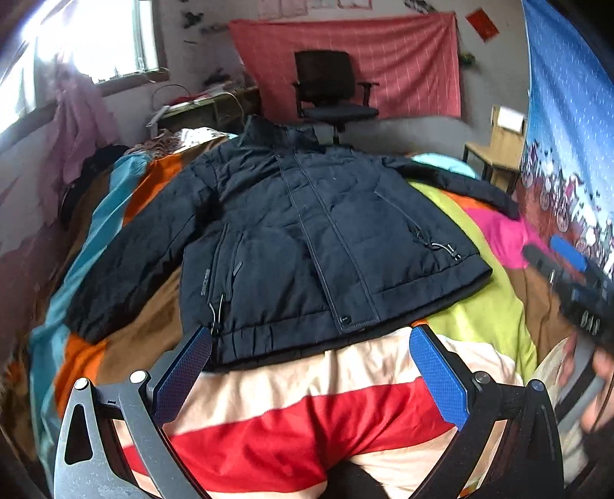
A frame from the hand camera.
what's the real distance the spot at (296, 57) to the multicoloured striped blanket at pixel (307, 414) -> Approx. 197.1 cm.
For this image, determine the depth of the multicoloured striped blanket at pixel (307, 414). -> Approx. 20.6 cm.
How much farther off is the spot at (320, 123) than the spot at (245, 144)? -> Approx. 114.3 cm.
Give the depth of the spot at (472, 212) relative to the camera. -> Approx. 41.8 cm.
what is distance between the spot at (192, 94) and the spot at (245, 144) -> Approx. 119.9 cm.
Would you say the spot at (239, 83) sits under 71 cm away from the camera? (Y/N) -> N.
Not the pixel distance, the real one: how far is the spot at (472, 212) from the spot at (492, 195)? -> Approx. 11.9 cm.
